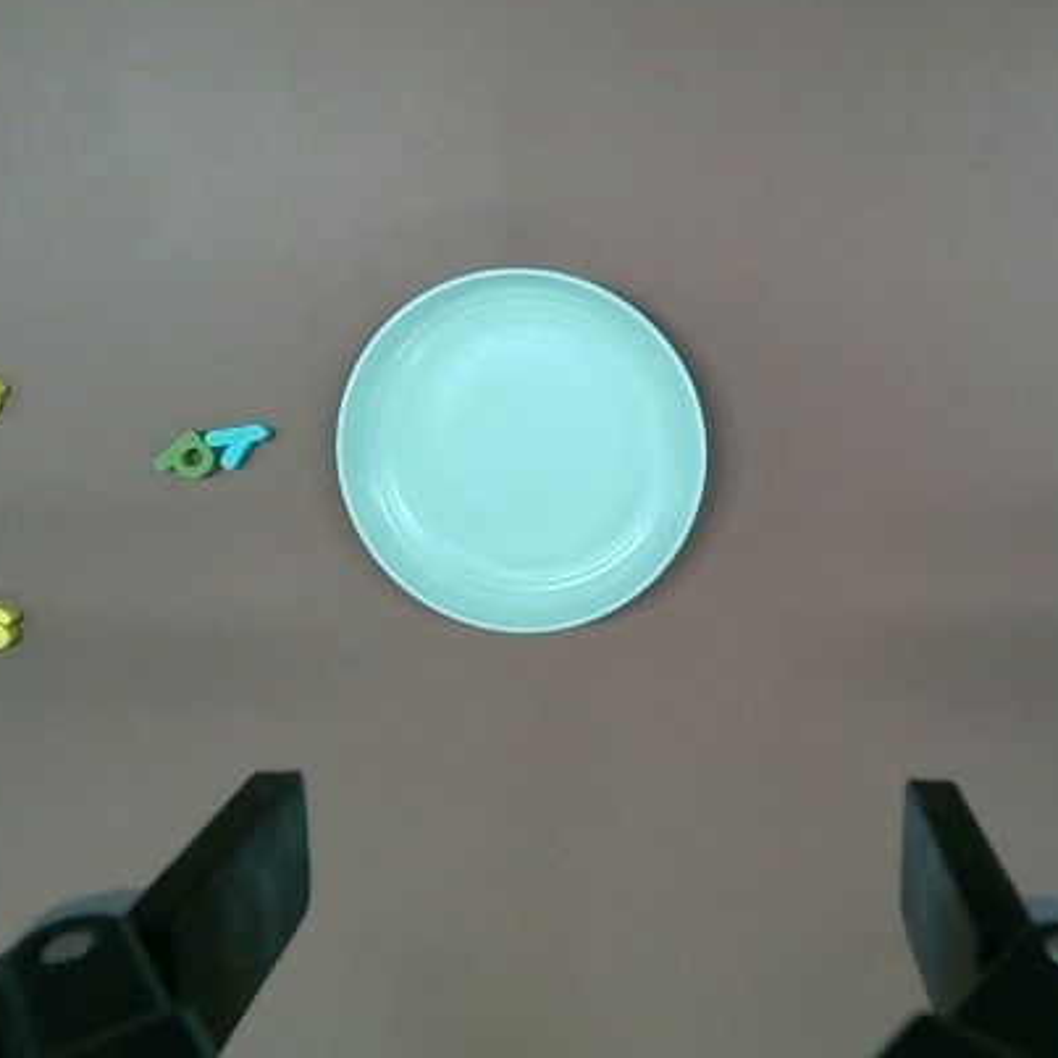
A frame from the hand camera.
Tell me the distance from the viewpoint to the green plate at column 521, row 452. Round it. 56 cm
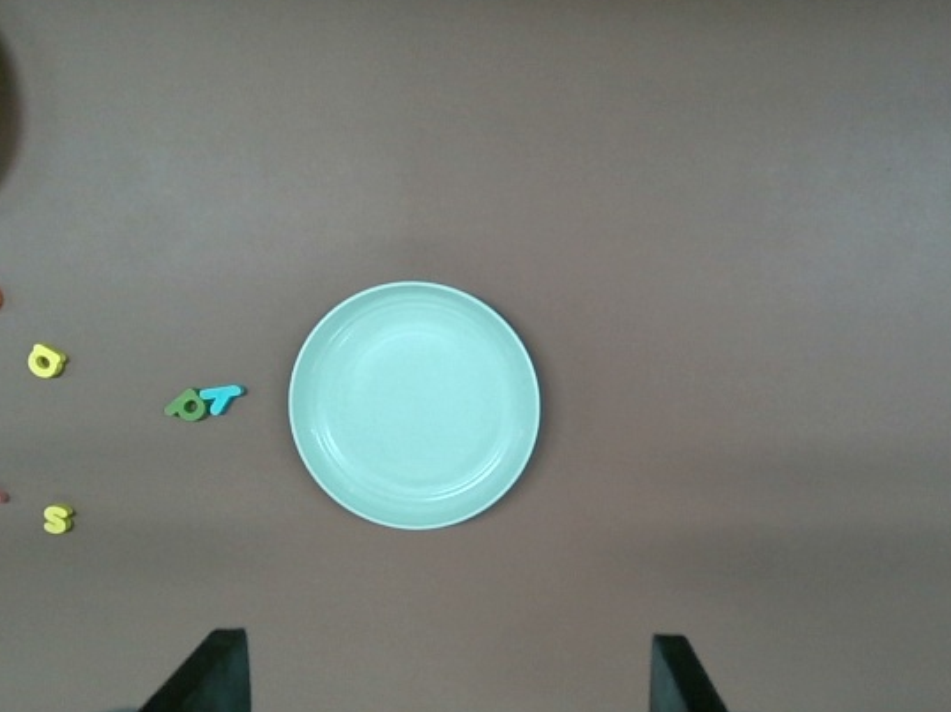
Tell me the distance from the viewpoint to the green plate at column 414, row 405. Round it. 56 cm
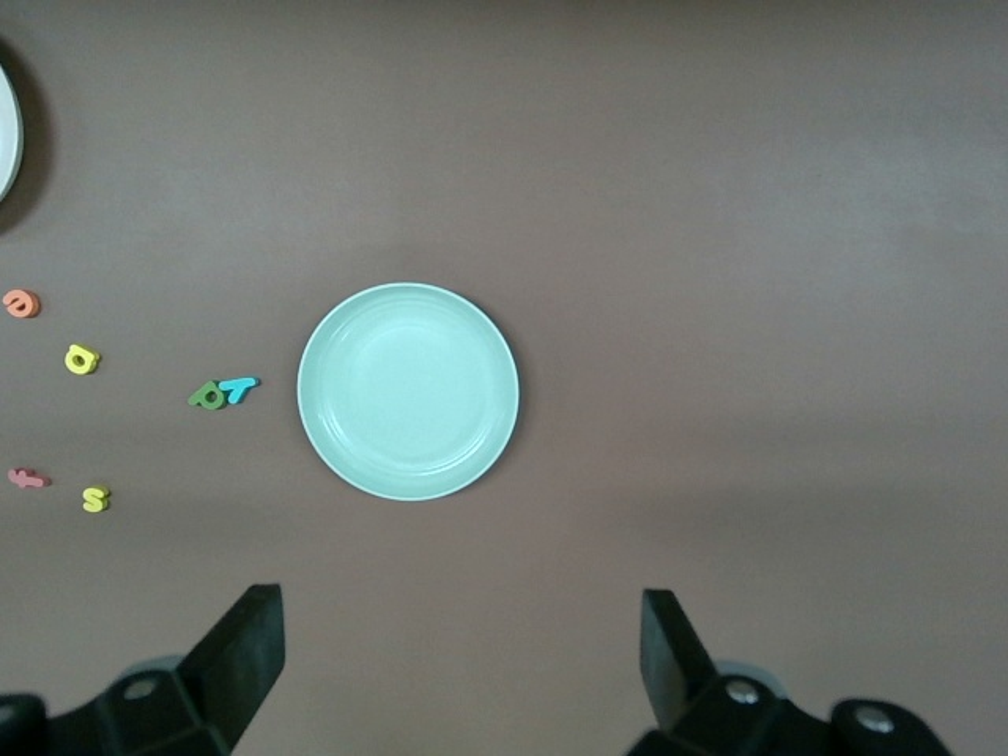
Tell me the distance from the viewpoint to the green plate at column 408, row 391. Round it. 57 cm
